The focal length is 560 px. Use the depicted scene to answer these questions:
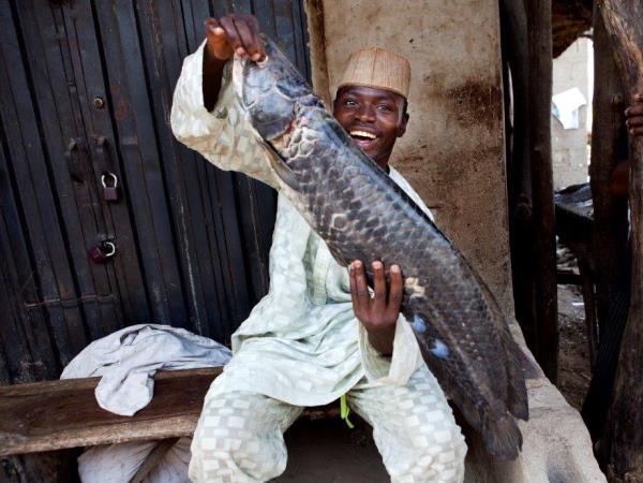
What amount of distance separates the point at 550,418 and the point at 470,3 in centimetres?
200

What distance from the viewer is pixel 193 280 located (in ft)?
10.1

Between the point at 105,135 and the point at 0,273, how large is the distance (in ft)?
3.07

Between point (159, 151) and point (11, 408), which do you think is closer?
point (11, 408)

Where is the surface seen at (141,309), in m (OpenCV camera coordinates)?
(-0.99, 0.38, 3.10)

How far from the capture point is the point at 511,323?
299 centimetres

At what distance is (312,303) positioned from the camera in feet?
7.41

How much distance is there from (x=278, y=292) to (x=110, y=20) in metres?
1.62

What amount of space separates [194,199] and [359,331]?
4.84 feet

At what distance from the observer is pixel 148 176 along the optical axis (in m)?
2.90

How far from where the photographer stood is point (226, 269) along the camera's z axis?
10.1 feet

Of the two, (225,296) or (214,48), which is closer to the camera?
(214,48)

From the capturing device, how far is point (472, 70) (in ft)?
9.58

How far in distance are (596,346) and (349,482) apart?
2.19 m

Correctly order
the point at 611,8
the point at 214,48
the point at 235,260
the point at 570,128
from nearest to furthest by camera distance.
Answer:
the point at 214,48 < the point at 611,8 < the point at 235,260 < the point at 570,128

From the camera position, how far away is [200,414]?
202 centimetres

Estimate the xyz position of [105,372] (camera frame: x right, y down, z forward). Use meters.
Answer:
(-0.94, 0.57, 2.46)

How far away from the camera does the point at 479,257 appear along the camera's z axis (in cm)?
313

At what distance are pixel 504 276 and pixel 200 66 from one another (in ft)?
6.94

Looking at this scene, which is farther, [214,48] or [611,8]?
[611,8]

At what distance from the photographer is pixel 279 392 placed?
6.26ft

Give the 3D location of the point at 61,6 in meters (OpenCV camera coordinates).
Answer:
(-1.24, -1.12, 2.68)

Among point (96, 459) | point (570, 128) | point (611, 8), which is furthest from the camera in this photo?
point (570, 128)
